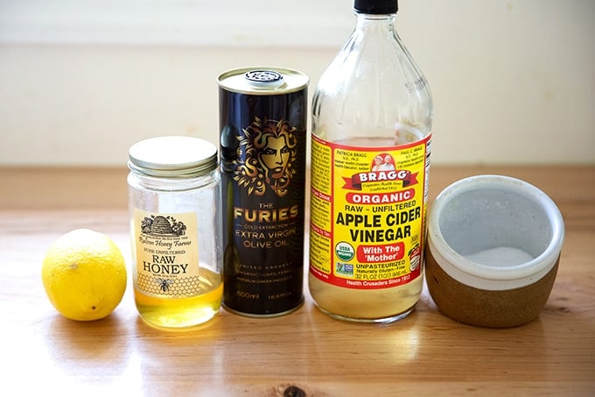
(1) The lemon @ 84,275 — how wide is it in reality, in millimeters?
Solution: 66 mm
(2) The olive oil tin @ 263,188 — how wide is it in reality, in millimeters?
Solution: 65 mm
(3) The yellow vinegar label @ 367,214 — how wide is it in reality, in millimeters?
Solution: 88 mm
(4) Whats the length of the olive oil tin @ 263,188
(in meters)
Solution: 0.195 m
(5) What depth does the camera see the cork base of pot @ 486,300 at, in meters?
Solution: 1.100 m
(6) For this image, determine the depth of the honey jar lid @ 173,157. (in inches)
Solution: 42.4 in
